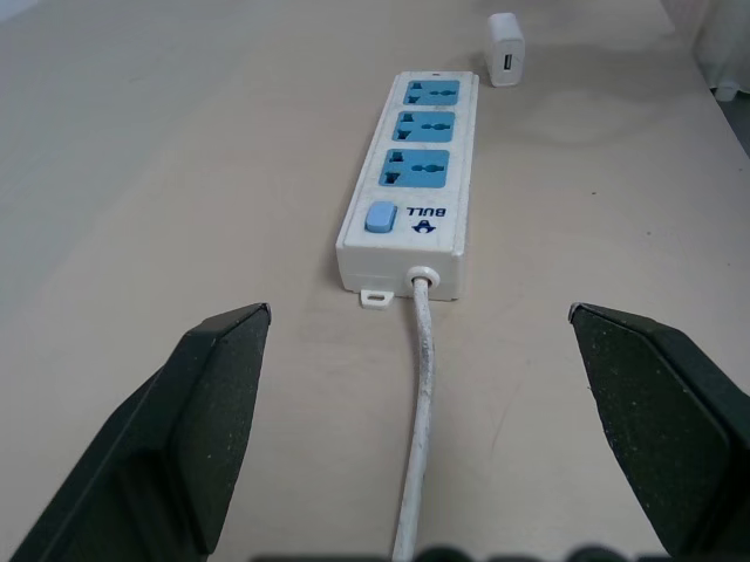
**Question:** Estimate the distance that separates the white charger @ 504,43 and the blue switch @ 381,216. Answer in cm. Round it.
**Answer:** Roughly 20 cm

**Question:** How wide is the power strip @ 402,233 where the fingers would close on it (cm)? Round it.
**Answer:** Roughly 5 cm

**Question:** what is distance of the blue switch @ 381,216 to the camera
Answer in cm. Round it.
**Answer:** Roughly 21 cm

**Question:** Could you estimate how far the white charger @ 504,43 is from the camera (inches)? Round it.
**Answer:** Roughly 12 in

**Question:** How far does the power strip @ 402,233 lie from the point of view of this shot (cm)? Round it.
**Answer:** Roughly 20 cm

